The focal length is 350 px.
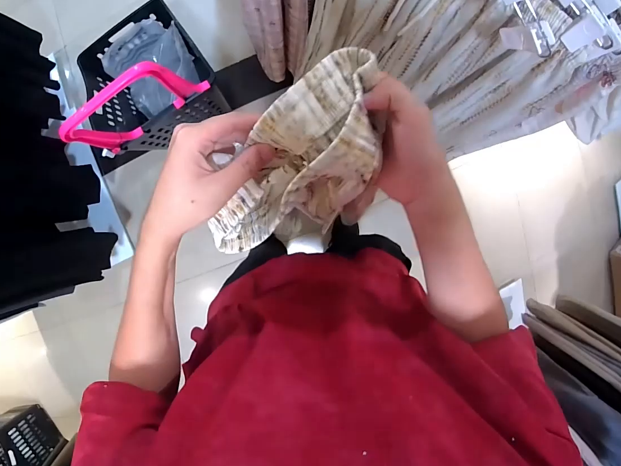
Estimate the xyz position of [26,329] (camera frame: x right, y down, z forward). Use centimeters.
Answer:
(-156.2, 58.7, 140.6)

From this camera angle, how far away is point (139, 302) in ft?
0.943

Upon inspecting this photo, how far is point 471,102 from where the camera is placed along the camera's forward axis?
45.7cm

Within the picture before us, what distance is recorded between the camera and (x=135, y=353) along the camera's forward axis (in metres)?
0.298

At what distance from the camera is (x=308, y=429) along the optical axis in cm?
23.5

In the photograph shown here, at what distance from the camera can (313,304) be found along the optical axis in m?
0.396

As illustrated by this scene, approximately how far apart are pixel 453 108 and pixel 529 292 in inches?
57.68

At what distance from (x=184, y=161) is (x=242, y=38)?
4.306ft

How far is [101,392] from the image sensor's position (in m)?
0.269

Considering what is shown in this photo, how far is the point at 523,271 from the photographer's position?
153.8cm

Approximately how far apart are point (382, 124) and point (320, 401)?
0.225 m

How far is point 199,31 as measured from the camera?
51.33 inches

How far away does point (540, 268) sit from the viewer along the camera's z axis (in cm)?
153.6

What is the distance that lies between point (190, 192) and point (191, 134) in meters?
0.046

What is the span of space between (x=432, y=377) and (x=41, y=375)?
7.288 feet

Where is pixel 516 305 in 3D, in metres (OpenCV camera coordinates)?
(1.051, 0.359, 1.473)

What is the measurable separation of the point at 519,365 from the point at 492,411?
0.059 m

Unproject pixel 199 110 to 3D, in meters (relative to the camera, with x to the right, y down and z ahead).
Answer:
(-0.328, -0.377, 0.969)
